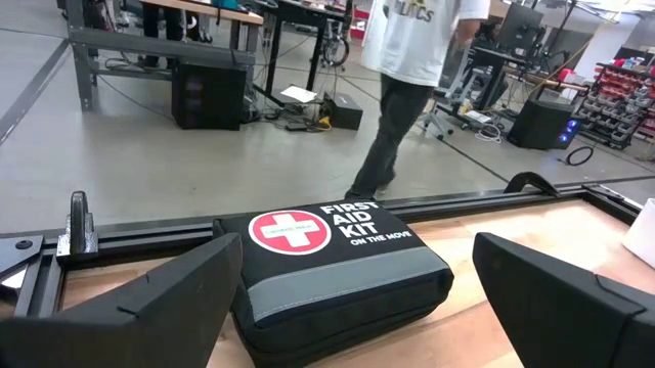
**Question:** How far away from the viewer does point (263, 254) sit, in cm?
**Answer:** 23 cm

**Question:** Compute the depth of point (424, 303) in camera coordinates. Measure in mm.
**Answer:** 258 mm

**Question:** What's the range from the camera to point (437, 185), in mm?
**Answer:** 2604 mm

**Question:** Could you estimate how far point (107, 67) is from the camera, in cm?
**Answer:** 240 cm

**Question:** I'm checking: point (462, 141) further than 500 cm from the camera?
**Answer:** no

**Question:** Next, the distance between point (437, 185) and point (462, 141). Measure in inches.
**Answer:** 56 in

